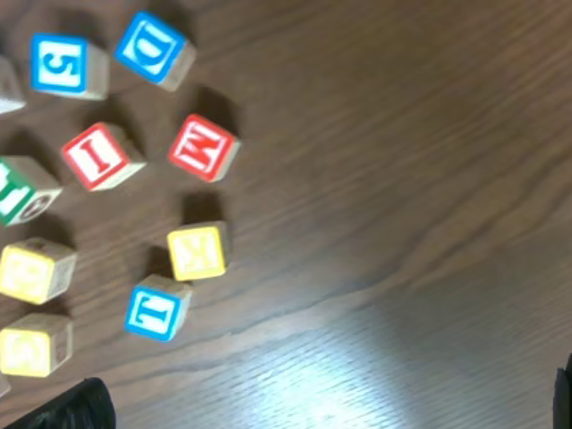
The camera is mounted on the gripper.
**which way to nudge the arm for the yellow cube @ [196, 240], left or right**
Left

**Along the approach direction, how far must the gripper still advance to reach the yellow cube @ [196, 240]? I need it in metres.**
0.173 meters

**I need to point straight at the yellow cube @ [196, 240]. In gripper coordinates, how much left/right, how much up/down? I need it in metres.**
Left 0.078 meters, down 0.039 meters

